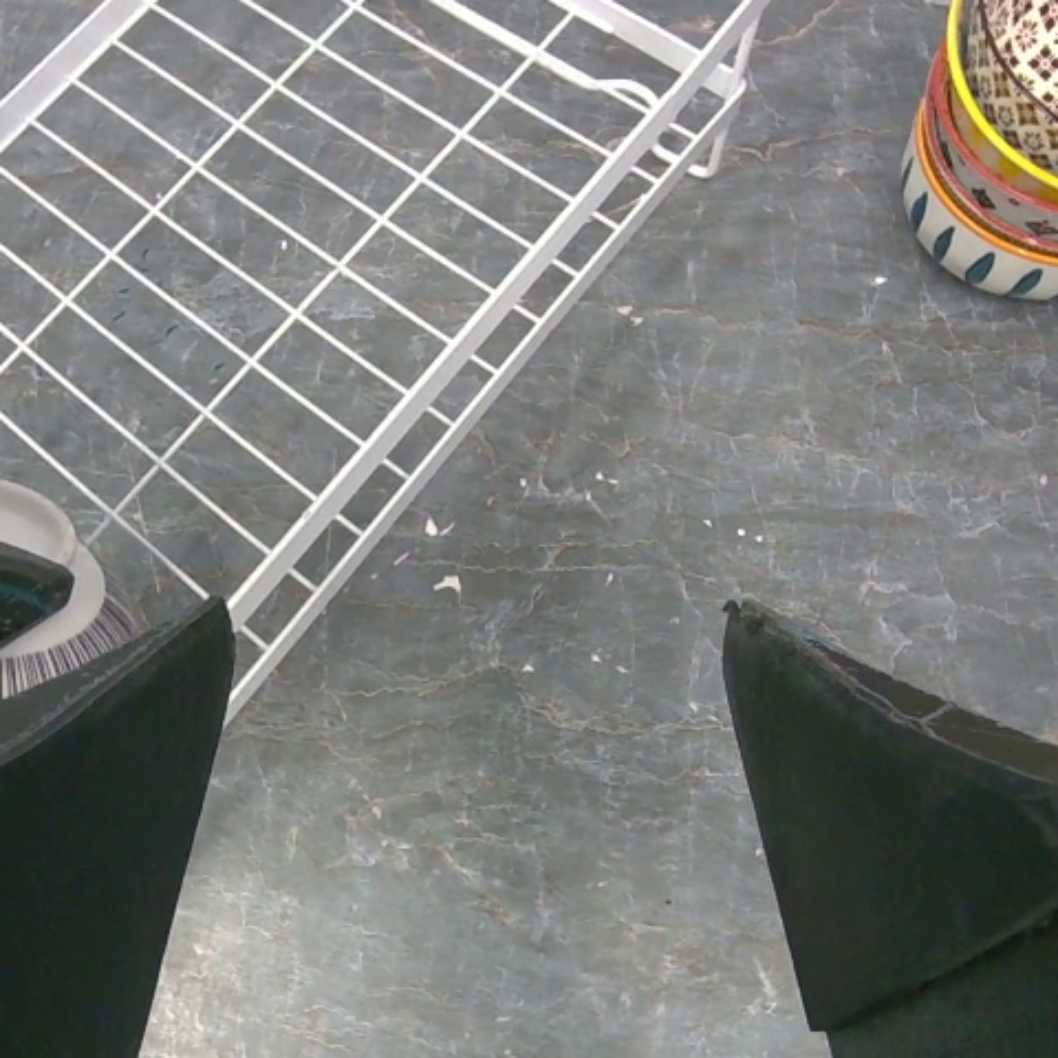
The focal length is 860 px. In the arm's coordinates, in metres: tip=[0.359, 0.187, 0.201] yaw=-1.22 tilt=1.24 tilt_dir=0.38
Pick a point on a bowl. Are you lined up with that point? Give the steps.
Bowl: pixel (1030, 177)
Where the gripper would land if lowered straight down: (518, 748)
Offset right in the image ≈ 0.175 m
Offset up in the image ≈ 0.169 m
Image right, in the arm's axes = (cos(yaw), sin(yaw)) = (cos(-1.22), sin(-1.22)) = (0.344, -0.939)
Image up, in the arm's axes = (-sin(yaw), cos(yaw)) = (0.939, 0.344)
Move = offset right · image right + offset up · image up = 0.175 · (0.344, -0.939) + 0.169 · (0.939, 0.344) = (0.219, -0.106) m
Goal = tip + move = (0.359, 0.187) + (0.219, -0.106) = (0.578, 0.081) m
Length of the move = √(0.219² + (-0.106)²) = 0.243 m
Lined up (within 0.02 m)? 0.243 ≥ 0.02, so no
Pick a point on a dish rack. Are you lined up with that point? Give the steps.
Dish rack: pixel (217, 285)
Where the gripper would land if lowered straight down: (518, 748)
Offset right in the image ≈ -0.137 m
Offset up in the image ≈ 0.211 m
Image right, in the arm's axes = (cos(yaw), sin(yaw)) = (cos(-1.22), sin(-1.22)) = (0.344, -0.939)
Image up, in the arm's axes = (-sin(yaw), cos(yaw)) = (0.939, 0.344)
Move = offset right · image right + offset up · image up = -0.137 · (0.344, -0.939) + 0.211 · (0.939, 0.344) = (0.151, 0.201) m
Goal = tip + move = (0.359, 0.187) + (0.151, 0.201) = (0.510, 0.388) m
Length of the move = √(0.151² + 0.201²) = 0.251 m
Lined up (within 0.02 m)? 0.251 ≥ 0.02, so no
